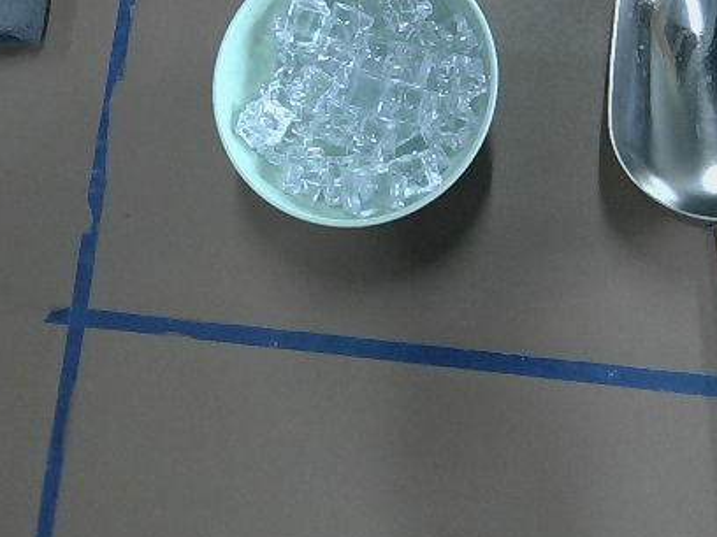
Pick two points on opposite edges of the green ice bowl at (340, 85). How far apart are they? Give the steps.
True span ~ 13.5 cm
Endpoints: (213, 85), (496, 85)
Span in pixels = 496 - 213 = 283 px
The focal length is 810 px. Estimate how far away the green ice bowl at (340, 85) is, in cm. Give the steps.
Distance = focal length * true span / span in pixels = 810 * 13.5 / 283 = 38.6 cm
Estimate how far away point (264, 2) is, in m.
0.40
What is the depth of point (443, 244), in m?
0.41
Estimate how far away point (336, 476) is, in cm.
40.5
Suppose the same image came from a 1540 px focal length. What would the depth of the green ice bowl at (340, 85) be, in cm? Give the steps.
Distance = focal length * true span / span in pixels = 1540 * 13.5 / 283 = 73.5 cm
